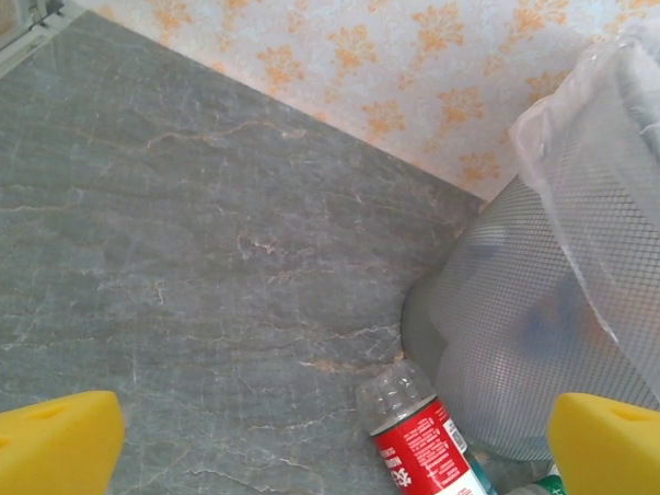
What's the range from the camera to the bin at pixel (576, 319) (m)? A rough figure will do. Answer in JSON.
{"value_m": 0.26}
Depth comparison between the spot at pixel (74, 148) and the red-label bottle at pixel (428, 450): which is farther? Answer in JSON.
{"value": "spot at pixel (74, 148)"}
Estimate depth: the spot at pixel (45, 190). Answer in m. A rough figure will do. Answer in JSON.
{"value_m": 0.37}
The spot at pixel (187, 213) is how far from the camera (m)? A rough figure will do. Answer in JSON.
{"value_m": 0.41}
checking depth order, the spot at pixel (122, 53) or the spot at pixel (230, 492) nearer the camera? Answer in JSON.
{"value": "spot at pixel (230, 492)"}
Let me know the depth of the spot at pixel (332, 91). Answer in m. A rough figure will do. Answer in JSON.
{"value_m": 0.53}
